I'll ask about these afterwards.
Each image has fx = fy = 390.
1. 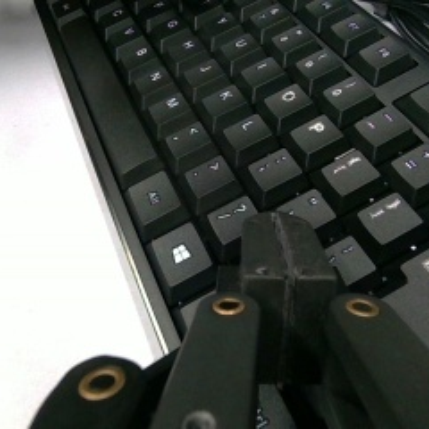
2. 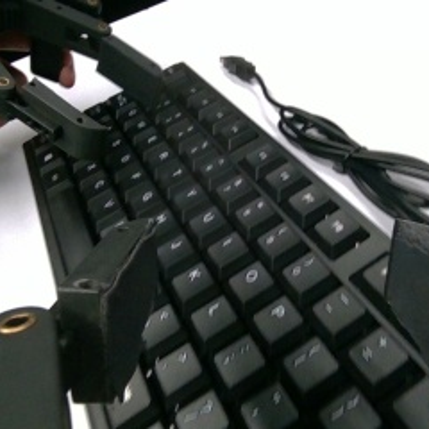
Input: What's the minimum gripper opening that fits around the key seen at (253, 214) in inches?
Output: 0.6
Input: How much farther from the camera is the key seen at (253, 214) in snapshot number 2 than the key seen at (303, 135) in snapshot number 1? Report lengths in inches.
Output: 1.5
